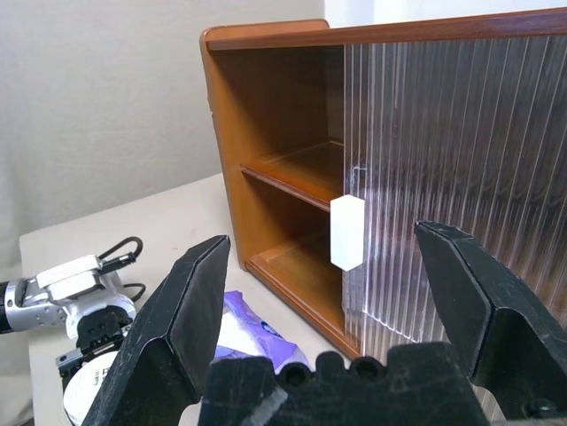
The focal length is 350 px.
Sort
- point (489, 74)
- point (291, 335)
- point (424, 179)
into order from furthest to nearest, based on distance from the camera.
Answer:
point (291, 335) > point (424, 179) > point (489, 74)

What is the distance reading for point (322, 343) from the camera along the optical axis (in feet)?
1.127

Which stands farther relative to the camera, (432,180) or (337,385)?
(432,180)

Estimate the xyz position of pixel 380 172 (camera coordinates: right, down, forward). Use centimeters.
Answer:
(7.2, -2.8, 24.5)

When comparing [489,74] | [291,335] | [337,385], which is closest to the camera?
[337,385]

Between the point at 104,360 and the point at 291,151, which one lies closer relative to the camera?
the point at 104,360

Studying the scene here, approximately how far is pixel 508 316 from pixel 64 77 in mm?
914

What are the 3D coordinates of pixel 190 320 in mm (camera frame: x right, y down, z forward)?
(-19, 24, 77)

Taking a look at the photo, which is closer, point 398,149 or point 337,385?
point 337,385

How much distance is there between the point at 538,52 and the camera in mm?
155

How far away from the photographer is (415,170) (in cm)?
22.4

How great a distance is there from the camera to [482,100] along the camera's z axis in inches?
7.11

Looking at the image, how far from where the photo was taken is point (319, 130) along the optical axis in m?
0.457

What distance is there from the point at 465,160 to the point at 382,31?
0.088 meters

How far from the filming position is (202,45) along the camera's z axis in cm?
33.9

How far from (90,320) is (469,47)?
0.372 meters

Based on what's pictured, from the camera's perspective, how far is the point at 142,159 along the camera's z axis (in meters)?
0.905

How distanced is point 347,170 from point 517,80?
0.126 meters

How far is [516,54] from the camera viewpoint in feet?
0.531

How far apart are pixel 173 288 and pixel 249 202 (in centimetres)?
35.2

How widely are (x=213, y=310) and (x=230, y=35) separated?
328mm

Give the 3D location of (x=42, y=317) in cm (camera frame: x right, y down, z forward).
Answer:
(-25.0, 11.1, 36.3)

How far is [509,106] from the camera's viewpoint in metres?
0.171
